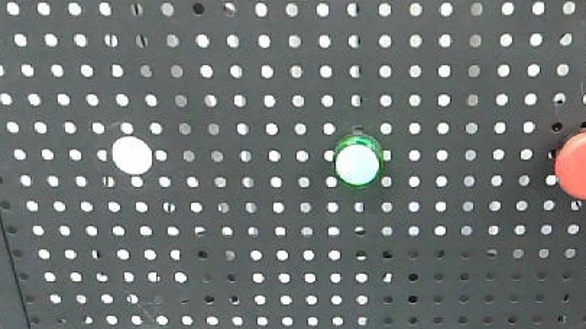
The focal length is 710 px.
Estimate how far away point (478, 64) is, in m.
0.379
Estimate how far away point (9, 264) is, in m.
0.435
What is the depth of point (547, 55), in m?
0.379
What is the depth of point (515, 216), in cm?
41.6
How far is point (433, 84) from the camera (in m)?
0.384
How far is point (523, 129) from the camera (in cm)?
39.5
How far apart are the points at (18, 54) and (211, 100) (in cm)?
10.3
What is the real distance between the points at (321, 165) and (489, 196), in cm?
9.8
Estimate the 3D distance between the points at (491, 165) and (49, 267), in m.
0.275
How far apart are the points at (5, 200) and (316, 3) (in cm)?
21.8
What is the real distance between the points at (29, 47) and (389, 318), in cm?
25.2
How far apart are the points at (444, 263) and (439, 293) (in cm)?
2.2
